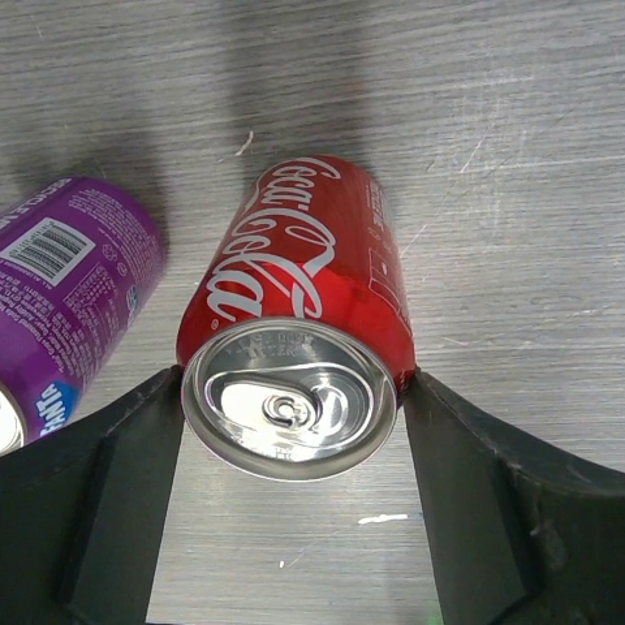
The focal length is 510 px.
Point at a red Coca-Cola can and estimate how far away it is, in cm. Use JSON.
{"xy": [296, 344], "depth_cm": 12.0}
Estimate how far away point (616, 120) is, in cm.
18.8
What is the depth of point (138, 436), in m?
0.108
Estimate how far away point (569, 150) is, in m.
0.196
